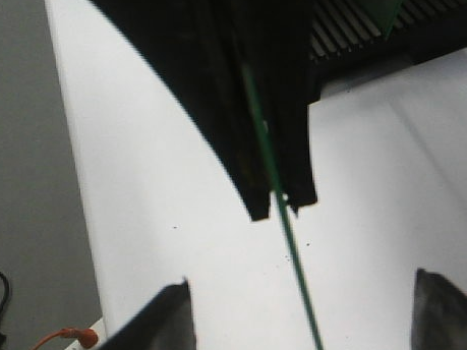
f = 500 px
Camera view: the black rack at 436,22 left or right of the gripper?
right
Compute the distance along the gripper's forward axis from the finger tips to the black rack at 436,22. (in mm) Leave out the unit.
314
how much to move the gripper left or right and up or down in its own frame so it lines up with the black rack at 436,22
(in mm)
107 to the right, 47 up
